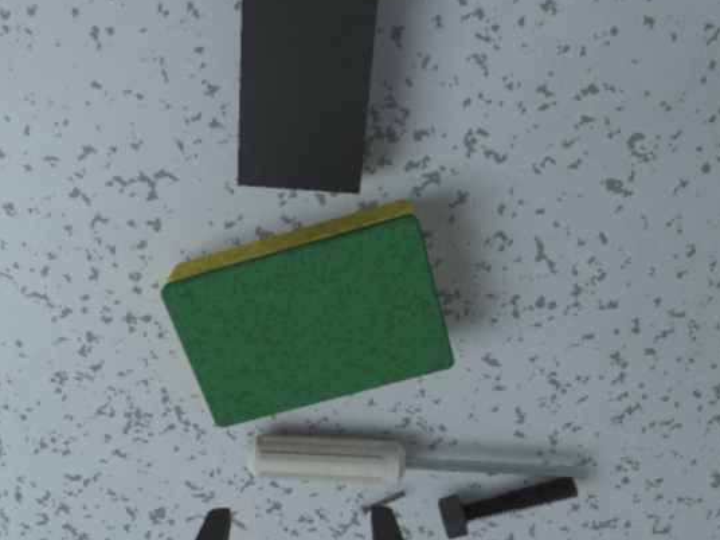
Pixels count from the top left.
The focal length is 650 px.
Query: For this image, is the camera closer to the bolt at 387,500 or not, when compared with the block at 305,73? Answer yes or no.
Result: No
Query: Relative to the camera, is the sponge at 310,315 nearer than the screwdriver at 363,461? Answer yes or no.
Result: Yes
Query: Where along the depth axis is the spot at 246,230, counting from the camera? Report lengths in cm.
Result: Roughly 24.0 cm
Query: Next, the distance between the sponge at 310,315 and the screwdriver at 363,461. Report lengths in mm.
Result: Roughly 72 mm
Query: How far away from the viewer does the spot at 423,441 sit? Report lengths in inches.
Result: Roughly 10.9 in
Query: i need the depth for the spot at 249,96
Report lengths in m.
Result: Roughly 0.203 m
